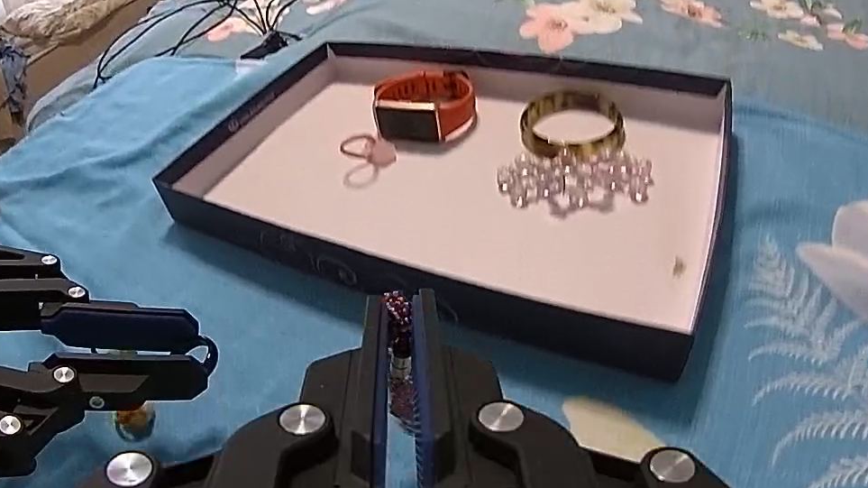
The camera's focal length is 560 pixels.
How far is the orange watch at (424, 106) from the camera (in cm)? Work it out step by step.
True span ≈ 6.2 cm
Endpoints: (373, 106), (475, 106)
Span in pixels = 475 - 373 = 102 px
Distance from the camera = focal length × true span / span in pixels = 560 × 6.2 / 102 = 34.0 cm
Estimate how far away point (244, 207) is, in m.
0.326
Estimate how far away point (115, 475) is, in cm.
6.3
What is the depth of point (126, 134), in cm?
44.7
